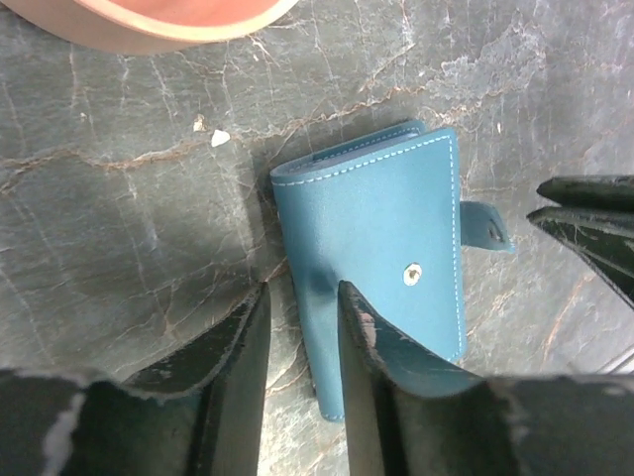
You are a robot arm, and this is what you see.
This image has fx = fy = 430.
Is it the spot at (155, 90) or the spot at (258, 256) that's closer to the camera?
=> the spot at (155, 90)
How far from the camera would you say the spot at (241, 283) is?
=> 146 mm
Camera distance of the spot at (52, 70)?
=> 100 mm
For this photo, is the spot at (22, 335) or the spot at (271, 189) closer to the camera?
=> the spot at (22, 335)
